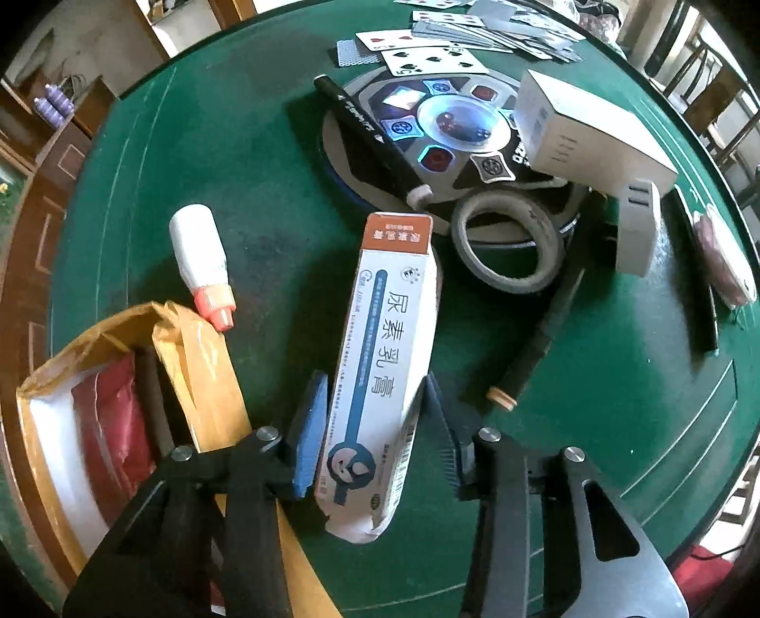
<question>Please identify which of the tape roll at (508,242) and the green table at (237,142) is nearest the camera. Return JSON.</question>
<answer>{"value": "tape roll"}</answer>
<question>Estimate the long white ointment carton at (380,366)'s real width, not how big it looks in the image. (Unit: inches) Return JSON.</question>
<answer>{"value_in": 1.3}</answer>
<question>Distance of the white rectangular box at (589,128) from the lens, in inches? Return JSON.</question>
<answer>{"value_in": 3.9}</answer>
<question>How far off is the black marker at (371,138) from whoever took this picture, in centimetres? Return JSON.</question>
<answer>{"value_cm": 14.3}</answer>
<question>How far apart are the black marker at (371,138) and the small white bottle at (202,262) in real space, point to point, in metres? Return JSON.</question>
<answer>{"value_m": 0.111}</answer>
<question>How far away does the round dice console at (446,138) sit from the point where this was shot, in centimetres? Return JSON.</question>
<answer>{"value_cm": 15.7}</answer>
